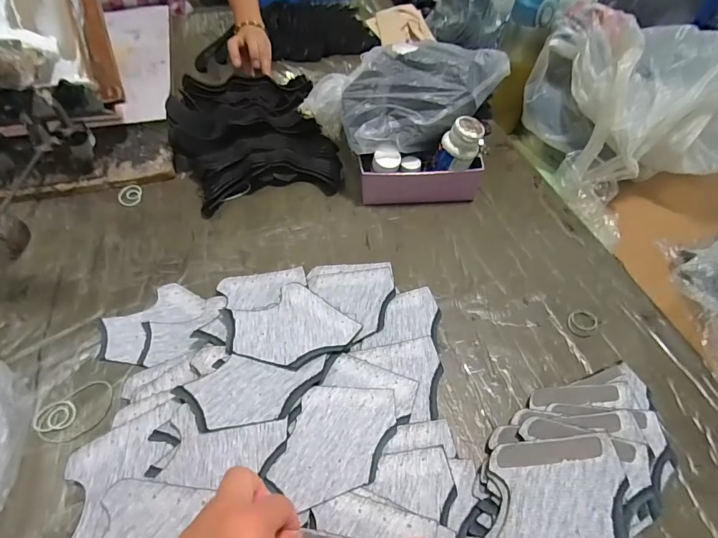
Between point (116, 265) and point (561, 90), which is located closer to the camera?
point (116, 265)

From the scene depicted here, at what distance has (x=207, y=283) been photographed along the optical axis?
0.51m

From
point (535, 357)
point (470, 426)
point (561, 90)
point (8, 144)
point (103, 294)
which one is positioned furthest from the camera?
point (561, 90)

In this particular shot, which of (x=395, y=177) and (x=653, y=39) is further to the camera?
(x=653, y=39)

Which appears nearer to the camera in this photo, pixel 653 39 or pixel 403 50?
pixel 403 50

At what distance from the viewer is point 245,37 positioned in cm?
69.2

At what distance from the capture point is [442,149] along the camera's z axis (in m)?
0.54

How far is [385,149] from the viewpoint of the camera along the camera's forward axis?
1.786 ft

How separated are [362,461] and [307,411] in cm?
7.0

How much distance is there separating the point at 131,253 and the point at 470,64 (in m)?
0.49

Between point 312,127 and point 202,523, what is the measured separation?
1.749 ft

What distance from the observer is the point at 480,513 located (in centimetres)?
35.4

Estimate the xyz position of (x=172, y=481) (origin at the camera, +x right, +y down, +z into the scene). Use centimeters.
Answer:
(-16.3, 18.5, 35.9)

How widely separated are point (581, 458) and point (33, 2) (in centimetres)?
85.7

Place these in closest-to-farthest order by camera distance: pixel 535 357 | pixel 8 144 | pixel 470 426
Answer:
pixel 470 426 → pixel 535 357 → pixel 8 144

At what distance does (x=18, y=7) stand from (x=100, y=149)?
0.20 m

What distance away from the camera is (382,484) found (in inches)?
14.39

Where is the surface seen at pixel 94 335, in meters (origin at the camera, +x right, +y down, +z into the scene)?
(-0.295, 0.075, 0.459)

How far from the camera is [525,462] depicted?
0.36 meters

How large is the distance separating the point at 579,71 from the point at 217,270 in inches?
23.47

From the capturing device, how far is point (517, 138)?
76.0 cm

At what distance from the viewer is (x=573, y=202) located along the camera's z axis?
1.951ft

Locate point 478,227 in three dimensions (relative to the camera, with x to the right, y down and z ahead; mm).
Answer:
(165, -57, 569)
